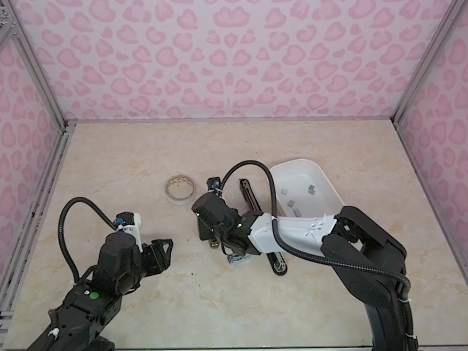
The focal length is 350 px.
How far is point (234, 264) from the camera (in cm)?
90.2
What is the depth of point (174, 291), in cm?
86.7
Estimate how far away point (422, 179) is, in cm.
112.6
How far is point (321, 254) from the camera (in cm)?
52.1
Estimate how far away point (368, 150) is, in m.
1.146
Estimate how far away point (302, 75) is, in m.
1.133
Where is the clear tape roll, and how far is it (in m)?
(179, 187), 1.056 m
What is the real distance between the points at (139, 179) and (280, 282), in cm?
50.6
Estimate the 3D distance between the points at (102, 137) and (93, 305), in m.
0.688
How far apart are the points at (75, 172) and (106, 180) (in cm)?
10.8
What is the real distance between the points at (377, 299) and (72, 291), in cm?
49.5
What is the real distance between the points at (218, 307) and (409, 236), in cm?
55.0
